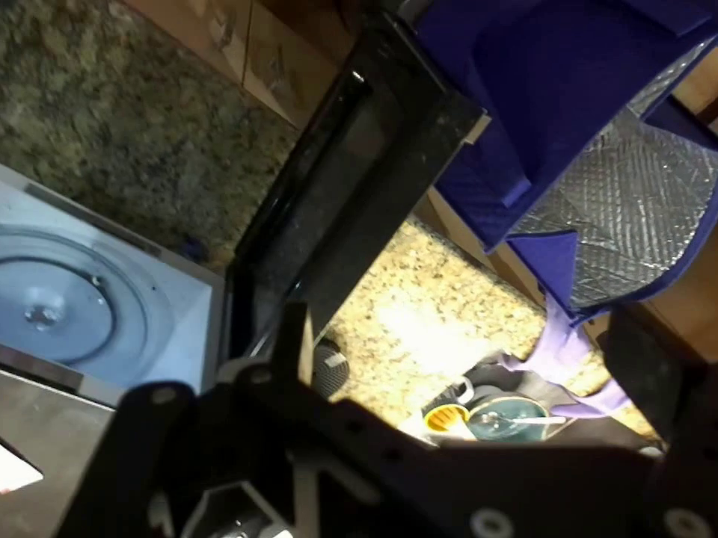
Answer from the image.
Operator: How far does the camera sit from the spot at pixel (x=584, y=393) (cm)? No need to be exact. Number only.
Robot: 102
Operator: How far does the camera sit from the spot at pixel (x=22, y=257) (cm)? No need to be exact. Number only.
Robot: 62
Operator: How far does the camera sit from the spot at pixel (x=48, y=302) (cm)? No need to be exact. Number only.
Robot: 66
